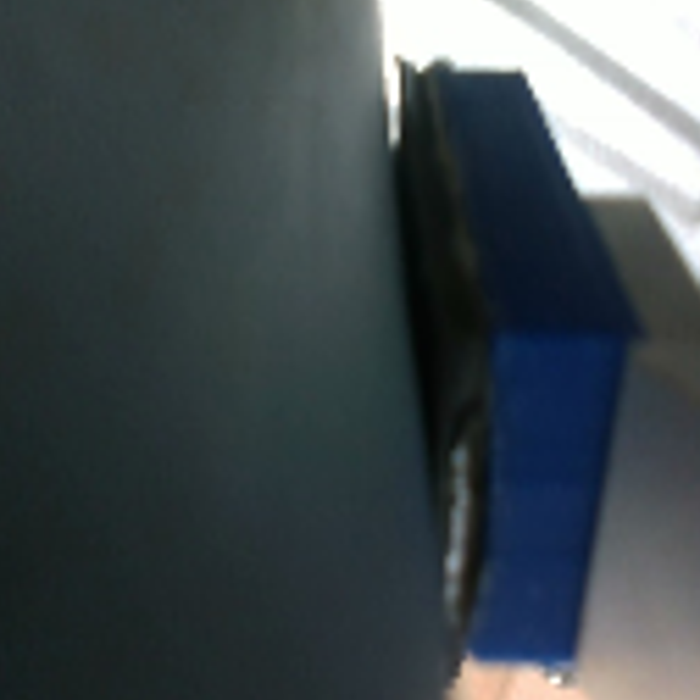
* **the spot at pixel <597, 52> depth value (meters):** 0.23
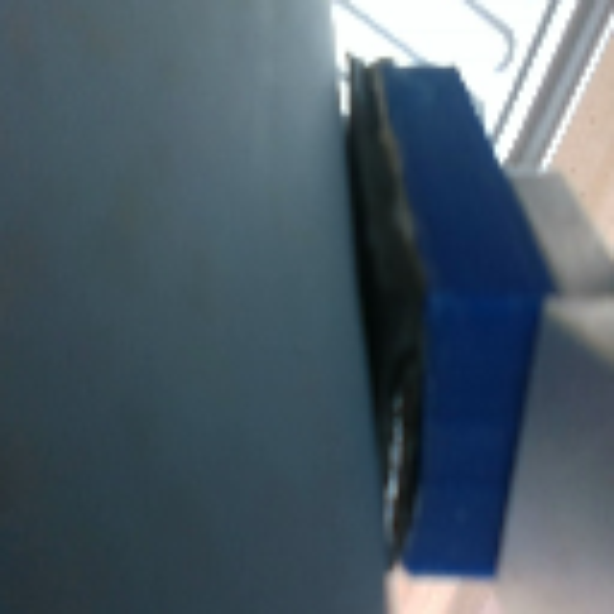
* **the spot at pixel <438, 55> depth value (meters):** 0.32
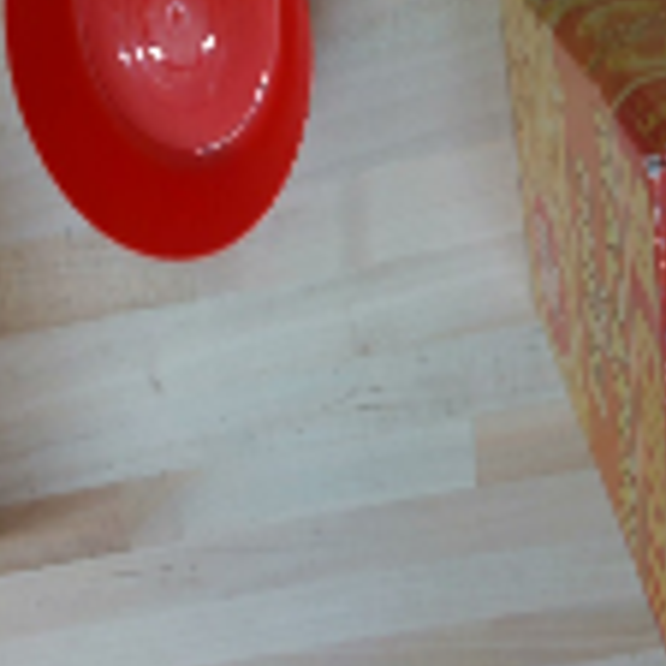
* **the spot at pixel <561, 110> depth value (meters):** 0.25
